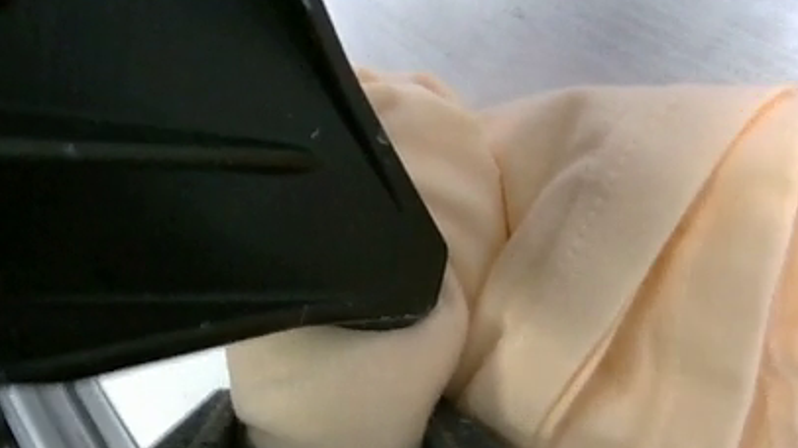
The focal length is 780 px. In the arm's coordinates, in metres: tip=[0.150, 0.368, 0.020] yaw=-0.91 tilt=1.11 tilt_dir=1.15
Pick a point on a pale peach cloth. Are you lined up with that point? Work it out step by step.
Pale peach cloth: pixel (655, 315)
Where the gripper would land if lowered vertically: (376, 390)
Gap right in the image ≈ 0.061 m
Gap up in the image ≈ 0.016 m
Image right, in the arm's axes = (cos(yaw), sin(yaw)) = (cos(-0.91), sin(-0.91)) = (0.614, -0.790)
Image up, in the arm's axes = (-sin(yaw), cos(yaw)) = (0.790, 0.614)
Move = gap right · image right + gap up · image up = 0.061 · (0.614, -0.790) + 0.016 · (0.790, 0.614) = (0.050, -0.038) m
Target = tip + move = (0.150, 0.368) + (0.050, -0.038) = (0.200, 0.330) m
Distance to move = √(0.050² + (-0.038)²) = 0.063 m
Lined up (within 0.02 m)? 0.063 ≥ 0.02, so no
